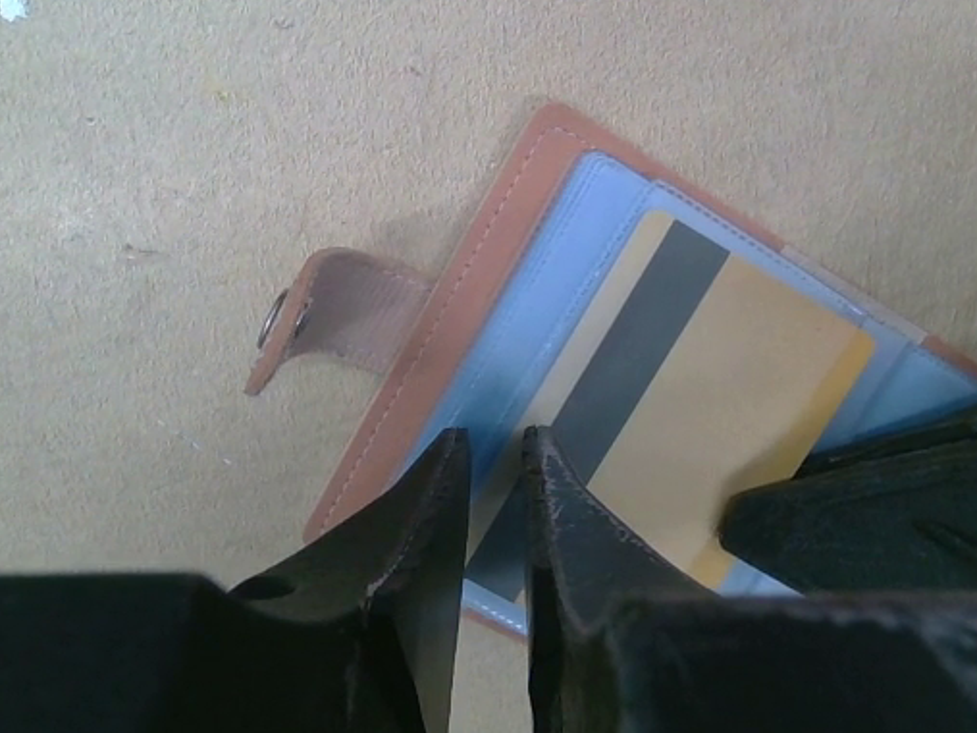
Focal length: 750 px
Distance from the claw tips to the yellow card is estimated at 49 millimetres.
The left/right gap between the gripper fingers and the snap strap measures 33 millimetres left.
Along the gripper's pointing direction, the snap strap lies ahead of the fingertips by 17 millimetres.
